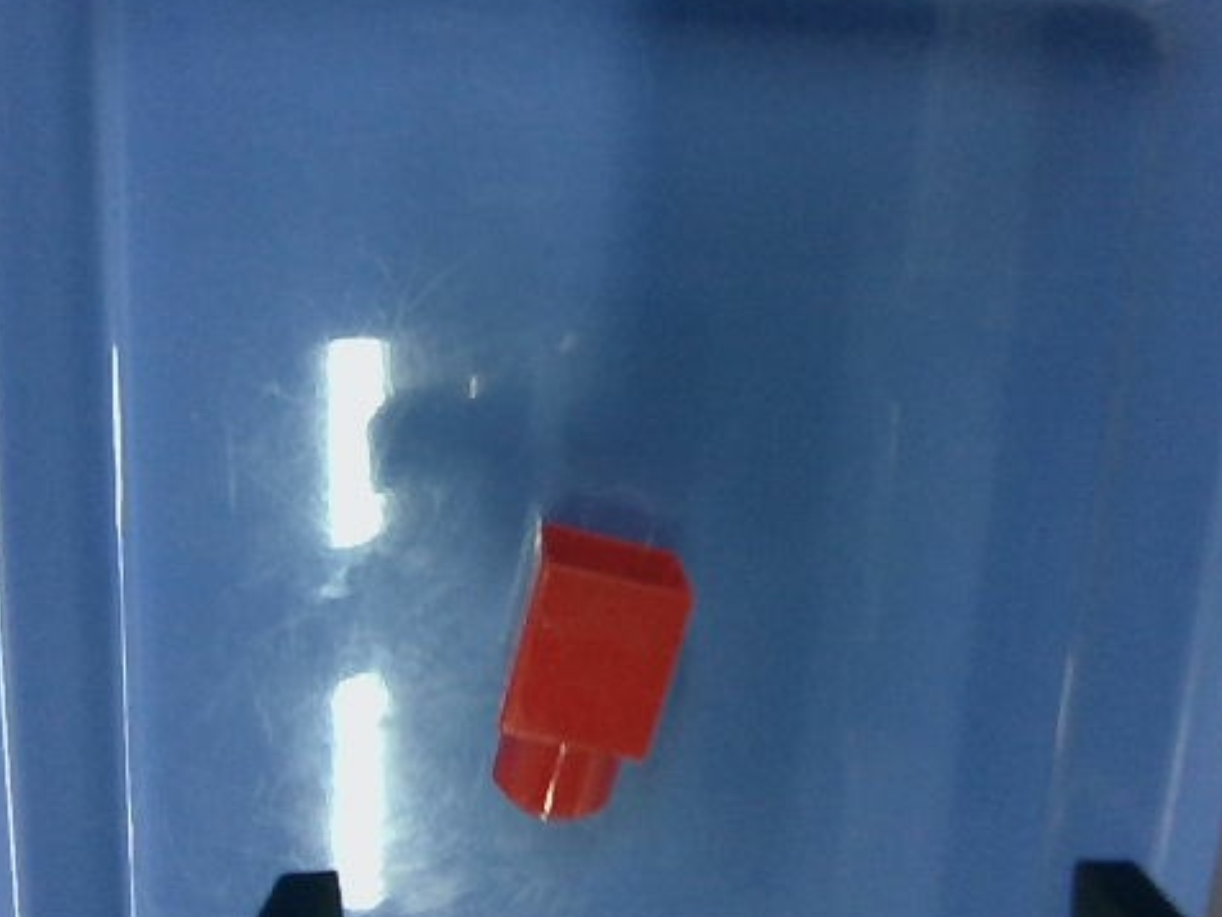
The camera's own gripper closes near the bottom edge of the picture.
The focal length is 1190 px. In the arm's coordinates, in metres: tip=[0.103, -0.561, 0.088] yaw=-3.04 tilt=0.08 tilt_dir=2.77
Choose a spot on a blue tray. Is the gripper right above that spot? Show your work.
Blue tray: at (935, 489)
Going straight down, the gripper lands at: (644, 698)
Error right in the image: about 0.066 m
Error up in the image: about 0.035 m
Image right, in the arm's axes = (cos(yaw), sin(yaw)) = (cos(-3.04), sin(-3.04)) = (-0.995, -0.101)
Image up, in the arm's axes = (-sin(yaw), cos(yaw)) = (0.101, -0.995)
Move = error right * image right + error up * image up = 0.066 * (-0.995, -0.101) + 0.035 * (0.101, -0.995) = (-0.062, -0.041) m
Goal = tip + move = (0.103, -0.561) + (-0.062, -0.041) = (0.041, -0.602) m
Length of the move = sqrt((-0.062)^2 + (-0.041)^2) = 0.074 m
Lined up (within 0.02 m)? 0.074 >= 0.02, so no
